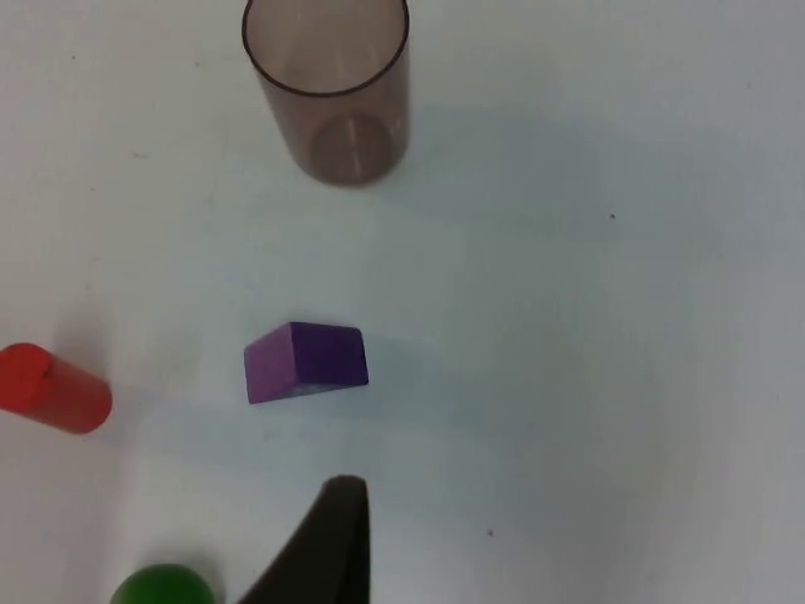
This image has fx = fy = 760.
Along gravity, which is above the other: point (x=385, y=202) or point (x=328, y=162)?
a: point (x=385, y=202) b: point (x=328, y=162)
b

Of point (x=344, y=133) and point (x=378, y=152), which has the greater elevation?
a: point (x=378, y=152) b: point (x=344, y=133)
b

